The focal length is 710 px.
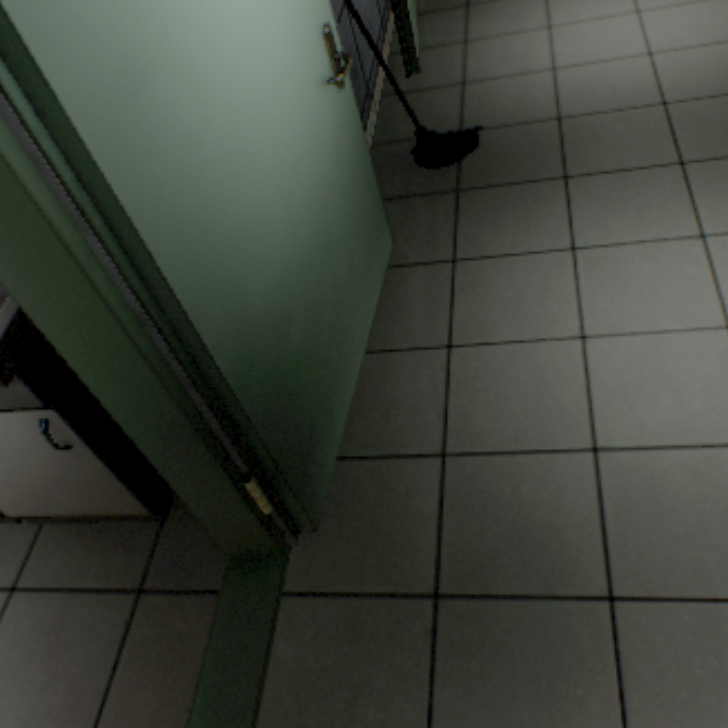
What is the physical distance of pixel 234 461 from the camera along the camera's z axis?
2002mm

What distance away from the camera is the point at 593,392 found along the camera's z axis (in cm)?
248

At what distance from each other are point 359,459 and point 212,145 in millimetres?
1248

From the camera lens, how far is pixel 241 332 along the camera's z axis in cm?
183

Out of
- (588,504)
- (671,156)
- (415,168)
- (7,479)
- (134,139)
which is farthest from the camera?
(415,168)

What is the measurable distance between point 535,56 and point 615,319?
2.11 metres

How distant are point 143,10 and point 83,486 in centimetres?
151

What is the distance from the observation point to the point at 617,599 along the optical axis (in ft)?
6.59

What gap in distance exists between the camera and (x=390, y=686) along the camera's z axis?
200cm

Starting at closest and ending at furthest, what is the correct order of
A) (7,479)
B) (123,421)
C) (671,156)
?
(123,421), (7,479), (671,156)

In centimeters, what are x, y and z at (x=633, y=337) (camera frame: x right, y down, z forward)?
(99, -10, 260)

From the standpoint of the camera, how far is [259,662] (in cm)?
211

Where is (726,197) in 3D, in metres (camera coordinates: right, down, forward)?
(1.52, -0.70, 2.95)

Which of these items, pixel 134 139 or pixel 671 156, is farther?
pixel 671 156

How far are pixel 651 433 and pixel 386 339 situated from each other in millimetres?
1067

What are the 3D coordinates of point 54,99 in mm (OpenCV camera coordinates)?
(-523, -448, 1209)

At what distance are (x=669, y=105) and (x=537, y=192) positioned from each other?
0.86m

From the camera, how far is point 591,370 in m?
2.54

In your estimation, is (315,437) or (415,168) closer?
(315,437)

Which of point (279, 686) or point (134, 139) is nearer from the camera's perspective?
point (134, 139)

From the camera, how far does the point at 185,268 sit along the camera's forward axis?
5.20 ft

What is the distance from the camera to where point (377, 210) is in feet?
9.77

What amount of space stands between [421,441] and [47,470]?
4.06 feet
